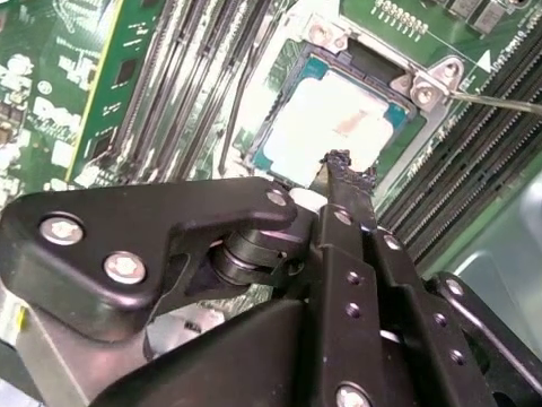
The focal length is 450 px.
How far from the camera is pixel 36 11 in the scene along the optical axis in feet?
0.572

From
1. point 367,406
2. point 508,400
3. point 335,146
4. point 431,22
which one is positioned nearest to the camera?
point 367,406

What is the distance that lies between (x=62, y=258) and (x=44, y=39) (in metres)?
0.144

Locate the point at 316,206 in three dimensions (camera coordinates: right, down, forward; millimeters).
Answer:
(14, 1, 136)

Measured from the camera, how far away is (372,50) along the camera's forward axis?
0.166 m

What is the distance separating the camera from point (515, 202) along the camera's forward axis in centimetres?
19.7

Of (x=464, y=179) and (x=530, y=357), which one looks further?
(x=464, y=179)

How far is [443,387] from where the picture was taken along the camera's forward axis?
0.073 metres

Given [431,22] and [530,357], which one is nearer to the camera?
[530,357]

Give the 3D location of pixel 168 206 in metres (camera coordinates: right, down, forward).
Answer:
(-0.020, 0.001, 0.092)

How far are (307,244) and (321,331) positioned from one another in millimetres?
42

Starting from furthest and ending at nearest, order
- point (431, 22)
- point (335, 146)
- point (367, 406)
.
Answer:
point (335, 146) > point (431, 22) > point (367, 406)

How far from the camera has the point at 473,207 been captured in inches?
7.87

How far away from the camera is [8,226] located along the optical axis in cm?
7.0

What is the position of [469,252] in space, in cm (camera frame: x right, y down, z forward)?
(9.7, 2.4, 21.2)

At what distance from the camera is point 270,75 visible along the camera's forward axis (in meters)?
0.177

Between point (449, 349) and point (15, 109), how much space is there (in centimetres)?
19.4

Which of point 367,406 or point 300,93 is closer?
point 367,406

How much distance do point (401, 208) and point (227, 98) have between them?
0.092m

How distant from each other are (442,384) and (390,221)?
14.0 centimetres

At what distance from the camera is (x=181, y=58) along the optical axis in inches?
6.90

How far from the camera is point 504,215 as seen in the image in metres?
0.200

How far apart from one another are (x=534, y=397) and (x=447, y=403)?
33mm
